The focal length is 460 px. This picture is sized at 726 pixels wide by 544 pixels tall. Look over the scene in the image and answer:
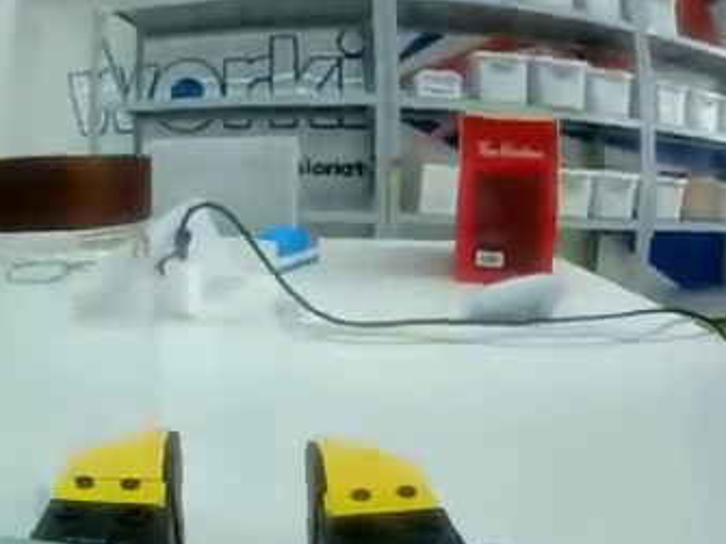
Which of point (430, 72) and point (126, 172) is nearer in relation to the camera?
point (126, 172)

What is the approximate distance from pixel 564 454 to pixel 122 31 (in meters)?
3.162

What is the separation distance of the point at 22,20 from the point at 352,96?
2.451m

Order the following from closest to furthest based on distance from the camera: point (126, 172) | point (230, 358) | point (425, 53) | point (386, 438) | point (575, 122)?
point (126, 172), point (386, 438), point (230, 358), point (575, 122), point (425, 53)

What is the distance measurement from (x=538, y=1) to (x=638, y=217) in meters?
1.281

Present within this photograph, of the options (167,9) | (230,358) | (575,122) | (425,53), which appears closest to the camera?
(230,358)

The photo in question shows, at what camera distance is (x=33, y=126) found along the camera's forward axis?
248.6 centimetres

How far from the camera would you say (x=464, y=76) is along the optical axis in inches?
86.13

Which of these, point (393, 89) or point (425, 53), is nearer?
point (393, 89)

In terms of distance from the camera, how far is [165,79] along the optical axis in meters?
2.508

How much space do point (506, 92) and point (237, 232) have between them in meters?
1.591

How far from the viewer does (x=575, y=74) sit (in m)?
2.034

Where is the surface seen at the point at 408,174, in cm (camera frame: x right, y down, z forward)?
(23.8, -48.4, 228.0)

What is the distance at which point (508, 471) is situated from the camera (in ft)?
0.863

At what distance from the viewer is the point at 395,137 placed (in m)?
2.043

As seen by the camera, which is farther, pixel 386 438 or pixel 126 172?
pixel 386 438

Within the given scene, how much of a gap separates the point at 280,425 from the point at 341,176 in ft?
8.213

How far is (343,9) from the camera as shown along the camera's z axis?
7.201 feet

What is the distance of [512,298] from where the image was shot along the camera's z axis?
531mm

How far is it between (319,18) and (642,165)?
6.620 feet

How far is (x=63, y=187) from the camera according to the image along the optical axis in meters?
0.118

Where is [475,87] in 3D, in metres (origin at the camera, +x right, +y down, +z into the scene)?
(0.595, -0.886, 2.115)

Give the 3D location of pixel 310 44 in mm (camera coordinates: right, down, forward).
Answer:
(-273, -1380, 2539)
